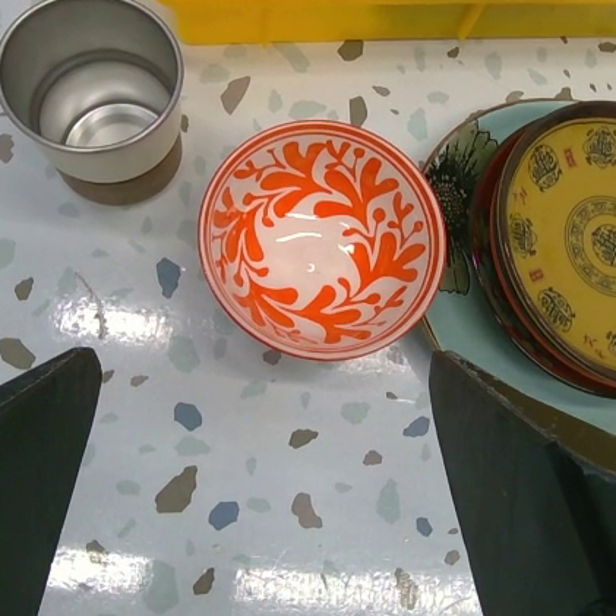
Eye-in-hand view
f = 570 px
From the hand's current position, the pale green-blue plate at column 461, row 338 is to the right.
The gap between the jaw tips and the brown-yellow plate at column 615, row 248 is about 23.1 cm.
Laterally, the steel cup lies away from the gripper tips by 9.8 cm to the left.
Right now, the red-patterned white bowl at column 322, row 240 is 16.3 cm from the gripper tips.
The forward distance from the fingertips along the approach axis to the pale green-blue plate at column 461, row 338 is 9.1 cm.
